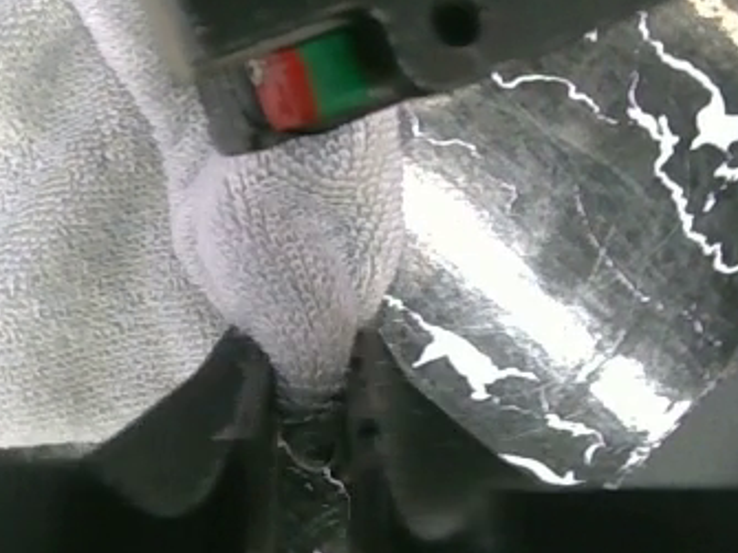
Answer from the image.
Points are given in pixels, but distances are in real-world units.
From point (551,188) to point (690,408) it is 5.1 cm.
In this image, the depth of point (587,95) is roughly 16.1 cm.
The distance between the lens and point (551,188) is 16.2 cm.
Taking depth into account, point (476,463) and point (29,64) are 10.6 cm apart.
